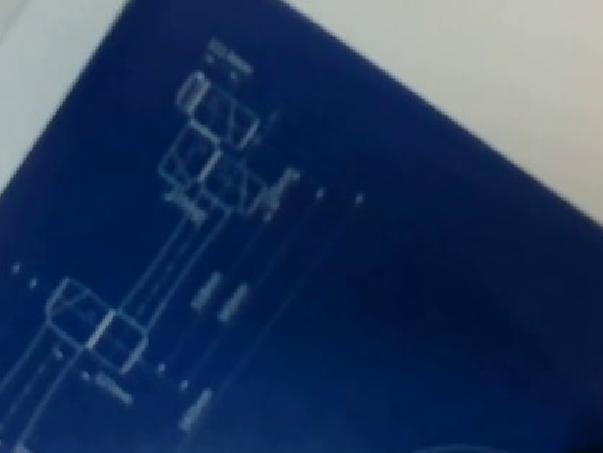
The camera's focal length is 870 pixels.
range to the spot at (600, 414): 11.2 cm.
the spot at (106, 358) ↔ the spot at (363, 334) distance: 3.7 cm.
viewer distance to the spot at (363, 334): 11.7 cm.
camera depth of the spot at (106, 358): 12.2 cm.
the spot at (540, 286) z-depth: 11.5 cm.
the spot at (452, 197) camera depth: 11.7 cm.
